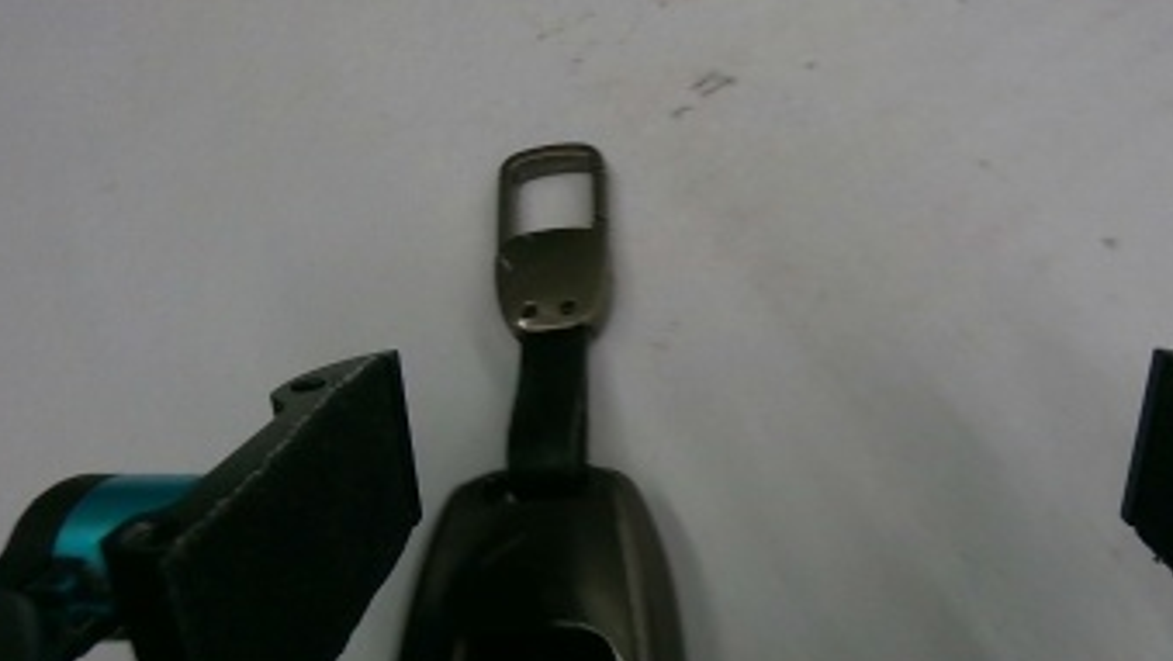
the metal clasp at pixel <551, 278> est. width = 0.020 m.
